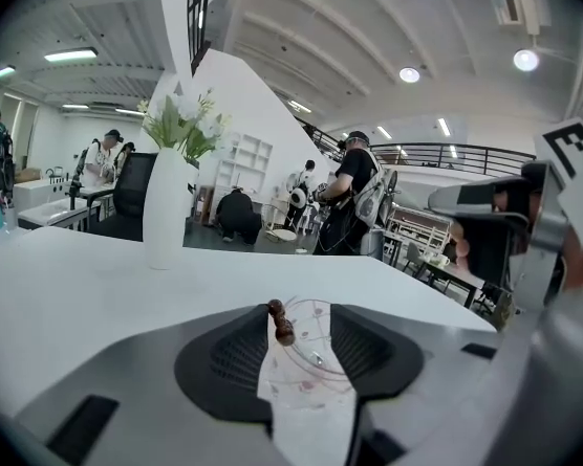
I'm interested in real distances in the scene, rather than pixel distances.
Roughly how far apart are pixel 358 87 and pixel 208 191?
25.482 ft

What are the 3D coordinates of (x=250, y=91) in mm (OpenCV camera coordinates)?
(-996, -3252, 2857)

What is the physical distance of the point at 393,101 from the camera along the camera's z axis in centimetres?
466.4

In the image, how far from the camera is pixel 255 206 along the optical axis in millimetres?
3366

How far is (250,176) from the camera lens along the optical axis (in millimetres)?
3489

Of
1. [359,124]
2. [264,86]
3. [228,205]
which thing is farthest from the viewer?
[359,124]

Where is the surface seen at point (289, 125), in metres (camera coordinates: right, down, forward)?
(-0.063, -2.771, 3.582)

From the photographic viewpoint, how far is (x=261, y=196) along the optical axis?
12.509 feet

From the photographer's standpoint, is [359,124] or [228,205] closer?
[228,205]

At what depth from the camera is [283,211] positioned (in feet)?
13.942

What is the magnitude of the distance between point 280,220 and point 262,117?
263.5cm

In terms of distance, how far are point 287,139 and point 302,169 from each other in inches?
34.97

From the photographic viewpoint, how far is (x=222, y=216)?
2201mm

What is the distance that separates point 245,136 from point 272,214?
198.8 cm

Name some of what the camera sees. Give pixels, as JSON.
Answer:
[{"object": "tall white vase", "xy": [165, 212]}, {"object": "black-railed gallery", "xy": [456, 153]}, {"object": "strip light", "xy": [80, 54]}]

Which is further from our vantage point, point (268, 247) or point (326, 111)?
point (326, 111)

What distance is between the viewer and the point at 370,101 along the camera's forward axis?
557.8cm

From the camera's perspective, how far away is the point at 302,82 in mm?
5796
